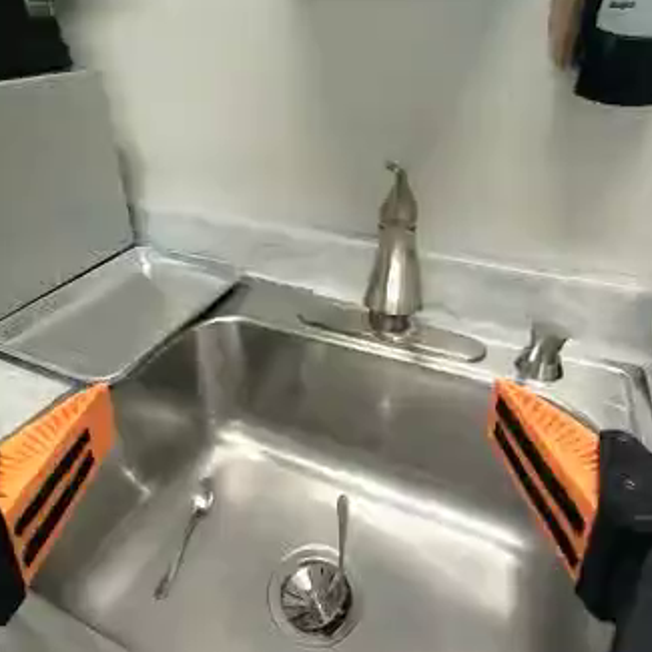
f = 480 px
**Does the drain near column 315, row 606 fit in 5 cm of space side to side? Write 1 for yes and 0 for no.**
0

